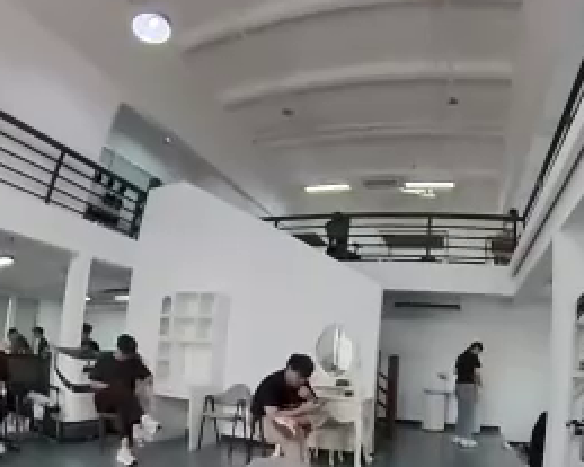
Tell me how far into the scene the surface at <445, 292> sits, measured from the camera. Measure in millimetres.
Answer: 4855
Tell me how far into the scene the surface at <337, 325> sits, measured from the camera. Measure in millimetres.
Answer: 3958
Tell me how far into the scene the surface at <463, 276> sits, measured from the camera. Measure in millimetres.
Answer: 4783
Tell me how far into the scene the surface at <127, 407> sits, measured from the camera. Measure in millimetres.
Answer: 3377
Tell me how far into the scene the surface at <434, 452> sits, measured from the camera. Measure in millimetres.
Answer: 3489
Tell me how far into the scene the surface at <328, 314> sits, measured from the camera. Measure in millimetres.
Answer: 4057
